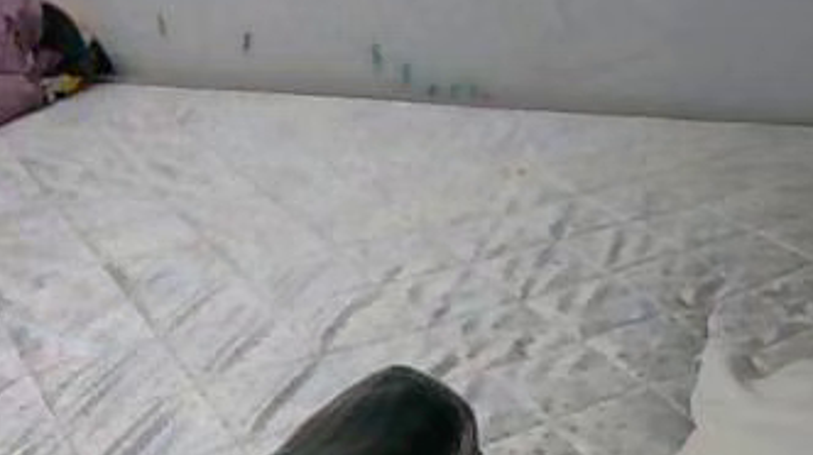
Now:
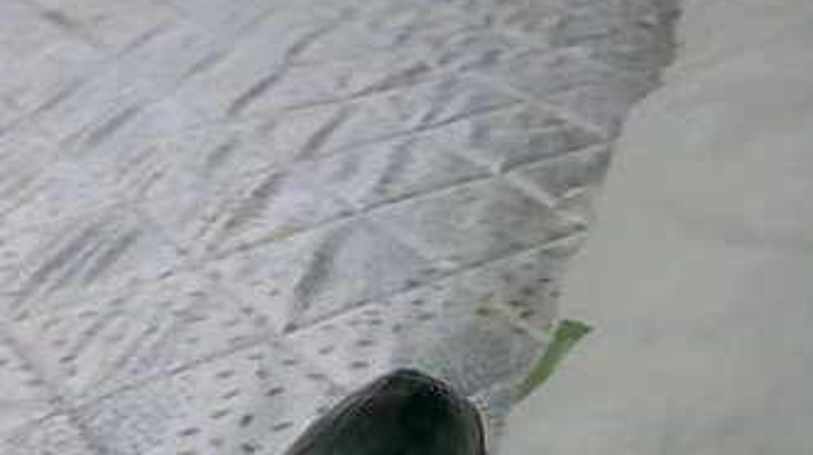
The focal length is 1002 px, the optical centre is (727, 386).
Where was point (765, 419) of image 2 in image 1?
out of view
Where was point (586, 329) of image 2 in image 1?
out of view
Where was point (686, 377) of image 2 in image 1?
out of view
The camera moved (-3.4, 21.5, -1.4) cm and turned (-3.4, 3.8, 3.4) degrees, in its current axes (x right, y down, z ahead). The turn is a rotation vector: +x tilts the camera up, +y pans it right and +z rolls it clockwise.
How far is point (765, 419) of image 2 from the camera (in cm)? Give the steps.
Match in image 1: out of view, so can't triangulate
Estimated depth ≈ 25.2 cm
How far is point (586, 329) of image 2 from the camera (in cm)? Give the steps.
Match in image 1: out of view, so can't triangulate
Estimated depth ≈ 32.3 cm
